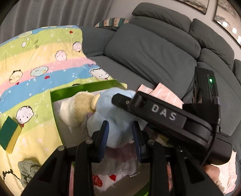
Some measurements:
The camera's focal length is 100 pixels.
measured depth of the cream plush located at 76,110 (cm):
15.8
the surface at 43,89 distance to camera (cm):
25.9
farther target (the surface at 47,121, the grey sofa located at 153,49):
grey sofa located at 153,49
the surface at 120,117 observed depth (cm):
12.5
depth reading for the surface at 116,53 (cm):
64.0
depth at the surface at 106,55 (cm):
71.5
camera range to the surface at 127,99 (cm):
11.7
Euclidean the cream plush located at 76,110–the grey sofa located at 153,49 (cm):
60.8
